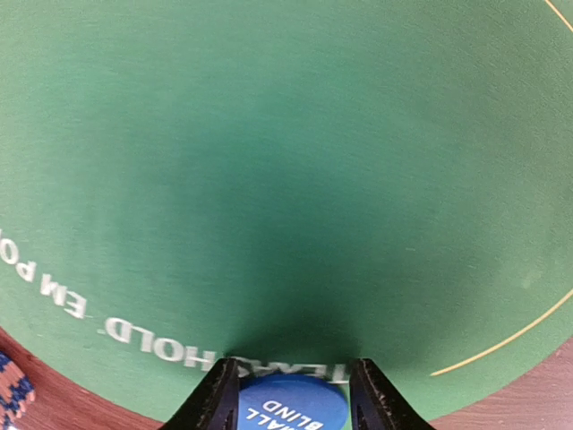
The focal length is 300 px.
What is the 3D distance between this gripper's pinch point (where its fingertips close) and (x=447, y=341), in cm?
5.6

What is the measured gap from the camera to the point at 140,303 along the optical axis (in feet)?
0.276

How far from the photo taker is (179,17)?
0.062 meters

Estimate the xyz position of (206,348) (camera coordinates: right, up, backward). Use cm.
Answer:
(-2.8, -4.4, -9.0)

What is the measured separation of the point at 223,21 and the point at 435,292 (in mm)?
99

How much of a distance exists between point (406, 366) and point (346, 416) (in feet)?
0.094

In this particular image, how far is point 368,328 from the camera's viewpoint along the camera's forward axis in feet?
0.295

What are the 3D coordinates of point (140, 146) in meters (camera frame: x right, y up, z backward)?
(-0.039, 0.017, -0.071)

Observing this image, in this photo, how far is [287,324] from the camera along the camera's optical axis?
3.47 inches

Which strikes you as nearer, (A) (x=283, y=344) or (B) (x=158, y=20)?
(B) (x=158, y=20)

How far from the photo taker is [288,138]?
0.238 feet

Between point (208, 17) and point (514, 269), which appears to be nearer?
point (208, 17)

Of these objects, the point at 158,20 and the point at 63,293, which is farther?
the point at 63,293

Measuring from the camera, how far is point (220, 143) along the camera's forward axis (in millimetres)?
72

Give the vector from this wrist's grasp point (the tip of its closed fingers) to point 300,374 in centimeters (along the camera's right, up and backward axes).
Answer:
(0.2, -0.1, -0.2)

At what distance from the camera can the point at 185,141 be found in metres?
0.072

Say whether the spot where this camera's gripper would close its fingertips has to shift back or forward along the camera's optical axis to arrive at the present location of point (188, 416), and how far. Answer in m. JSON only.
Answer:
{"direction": "back", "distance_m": 0.033}

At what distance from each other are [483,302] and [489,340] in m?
0.023

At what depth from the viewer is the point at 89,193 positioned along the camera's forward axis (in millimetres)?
74

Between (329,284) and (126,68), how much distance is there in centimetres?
8.1

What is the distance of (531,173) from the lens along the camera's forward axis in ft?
0.255

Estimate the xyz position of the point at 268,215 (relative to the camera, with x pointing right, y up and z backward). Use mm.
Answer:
(-6, -1, -78)

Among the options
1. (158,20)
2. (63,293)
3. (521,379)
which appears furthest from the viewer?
(521,379)

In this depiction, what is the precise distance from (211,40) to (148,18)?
2.0 cm

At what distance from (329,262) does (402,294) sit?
2.7 centimetres

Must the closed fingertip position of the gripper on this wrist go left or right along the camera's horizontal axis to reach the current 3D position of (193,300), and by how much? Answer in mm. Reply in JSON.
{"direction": "left", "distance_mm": 30}

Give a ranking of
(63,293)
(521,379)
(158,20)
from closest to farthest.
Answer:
(158,20) → (63,293) → (521,379)
